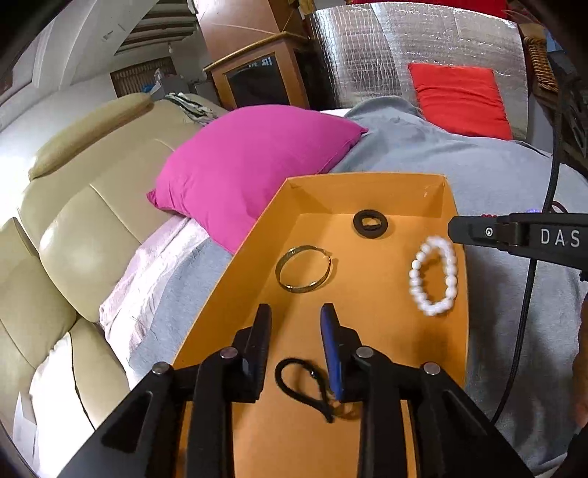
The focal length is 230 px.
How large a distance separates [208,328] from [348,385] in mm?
149

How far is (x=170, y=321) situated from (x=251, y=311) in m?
0.128

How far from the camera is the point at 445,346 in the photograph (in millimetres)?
138

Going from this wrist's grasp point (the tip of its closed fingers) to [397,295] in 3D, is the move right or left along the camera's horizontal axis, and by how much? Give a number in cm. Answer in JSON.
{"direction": "right", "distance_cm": 9.5}

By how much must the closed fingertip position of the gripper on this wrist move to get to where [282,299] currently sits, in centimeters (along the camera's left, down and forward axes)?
(1.1, 1.2, 9.8)

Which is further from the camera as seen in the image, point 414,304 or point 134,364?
point 134,364

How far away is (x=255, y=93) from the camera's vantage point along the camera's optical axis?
0.812 m

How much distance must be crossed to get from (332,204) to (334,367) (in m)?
0.239

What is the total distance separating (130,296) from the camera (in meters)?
0.343

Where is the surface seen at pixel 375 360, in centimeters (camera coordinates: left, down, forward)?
(-2.9, 3.9, 7.1)

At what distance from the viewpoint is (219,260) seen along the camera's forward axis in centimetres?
30.3

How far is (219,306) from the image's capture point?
19.3 cm

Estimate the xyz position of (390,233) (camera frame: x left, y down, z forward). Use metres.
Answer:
(-0.111, -0.023, 0.241)

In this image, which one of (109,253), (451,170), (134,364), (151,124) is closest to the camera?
(134,364)

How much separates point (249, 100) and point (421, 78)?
759 millimetres

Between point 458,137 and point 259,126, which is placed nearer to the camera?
point 259,126

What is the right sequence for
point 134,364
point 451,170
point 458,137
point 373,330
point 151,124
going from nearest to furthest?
point 373,330 → point 134,364 → point 451,170 → point 458,137 → point 151,124

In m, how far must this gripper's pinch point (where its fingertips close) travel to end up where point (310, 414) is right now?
0.092

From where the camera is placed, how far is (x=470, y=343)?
13.4 cm

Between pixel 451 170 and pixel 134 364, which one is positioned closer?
pixel 134 364

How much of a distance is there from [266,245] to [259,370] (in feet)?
0.605

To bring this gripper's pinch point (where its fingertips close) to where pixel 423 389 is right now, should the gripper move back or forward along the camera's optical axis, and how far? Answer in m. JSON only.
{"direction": "back", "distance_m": 0.073}

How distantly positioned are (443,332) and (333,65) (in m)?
1.098

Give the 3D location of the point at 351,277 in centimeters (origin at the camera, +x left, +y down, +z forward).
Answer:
(-5.7, 2.4, 21.9)

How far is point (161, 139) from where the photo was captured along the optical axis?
0.526 m

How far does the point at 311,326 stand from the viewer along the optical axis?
0.196m

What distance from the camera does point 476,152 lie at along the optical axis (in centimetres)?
36.3
